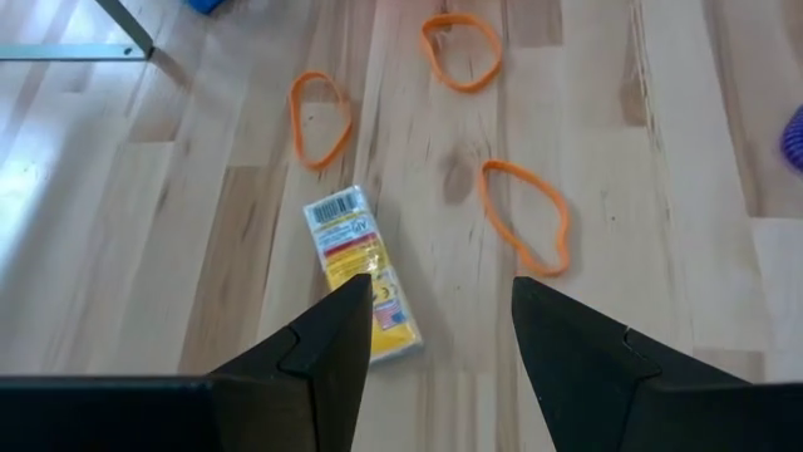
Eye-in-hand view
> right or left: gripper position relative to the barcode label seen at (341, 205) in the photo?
Right.
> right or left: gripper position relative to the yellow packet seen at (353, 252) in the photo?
Right.
